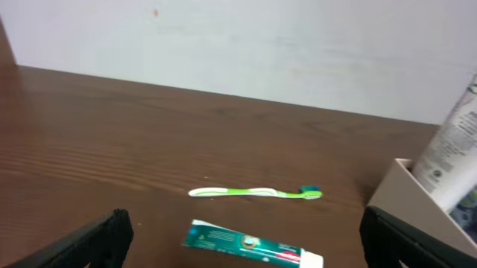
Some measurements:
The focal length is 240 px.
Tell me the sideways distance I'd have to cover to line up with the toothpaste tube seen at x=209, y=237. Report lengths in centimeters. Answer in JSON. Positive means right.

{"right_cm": -3.3}

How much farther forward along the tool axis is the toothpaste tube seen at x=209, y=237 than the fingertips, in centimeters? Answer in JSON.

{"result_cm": 11.4}

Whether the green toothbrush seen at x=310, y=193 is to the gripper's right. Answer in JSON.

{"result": true}

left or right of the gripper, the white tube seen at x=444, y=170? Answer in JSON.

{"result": "right"}

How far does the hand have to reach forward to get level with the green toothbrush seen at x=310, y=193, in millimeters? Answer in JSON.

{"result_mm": 205}

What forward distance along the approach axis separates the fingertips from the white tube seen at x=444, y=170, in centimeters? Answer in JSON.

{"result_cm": 12.9}

